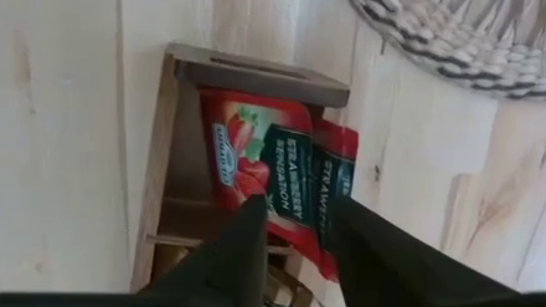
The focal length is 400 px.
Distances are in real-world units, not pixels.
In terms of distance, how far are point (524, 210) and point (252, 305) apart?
0.265m

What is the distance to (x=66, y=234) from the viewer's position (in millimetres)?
216

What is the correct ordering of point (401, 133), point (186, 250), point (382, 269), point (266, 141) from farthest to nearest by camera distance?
point (401, 133), point (186, 250), point (266, 141), point (382, 269)

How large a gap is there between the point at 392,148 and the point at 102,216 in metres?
0.169

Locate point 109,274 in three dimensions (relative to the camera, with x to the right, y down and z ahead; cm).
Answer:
(-9.4, 6.9, 23.0)

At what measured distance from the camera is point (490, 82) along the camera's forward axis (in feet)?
0.764

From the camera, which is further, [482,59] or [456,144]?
[456,144]

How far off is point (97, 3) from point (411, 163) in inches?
7.53

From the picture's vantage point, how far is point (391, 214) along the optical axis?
0.255 metres

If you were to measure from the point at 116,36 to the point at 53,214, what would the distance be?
0.330 feet

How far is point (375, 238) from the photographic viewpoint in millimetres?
80

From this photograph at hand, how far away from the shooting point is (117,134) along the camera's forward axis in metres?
0.203

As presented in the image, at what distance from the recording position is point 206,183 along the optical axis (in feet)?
0.708

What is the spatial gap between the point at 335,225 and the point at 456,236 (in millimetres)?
205

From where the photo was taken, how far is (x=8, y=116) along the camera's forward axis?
190 millimetres

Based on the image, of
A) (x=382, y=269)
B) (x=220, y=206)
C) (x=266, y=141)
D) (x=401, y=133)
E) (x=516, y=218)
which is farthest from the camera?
(x=516, y=218)

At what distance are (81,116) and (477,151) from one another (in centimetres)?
22.8

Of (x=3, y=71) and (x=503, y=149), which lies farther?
(x=503, y=149)

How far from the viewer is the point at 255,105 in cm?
16.5

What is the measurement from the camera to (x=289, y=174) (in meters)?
0.166

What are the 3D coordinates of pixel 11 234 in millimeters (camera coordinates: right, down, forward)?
(-140, 43, 210)

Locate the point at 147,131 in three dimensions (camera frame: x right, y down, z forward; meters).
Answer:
(-0.065, -0.012, 0.206)

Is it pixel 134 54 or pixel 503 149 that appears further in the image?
pixel 503 149
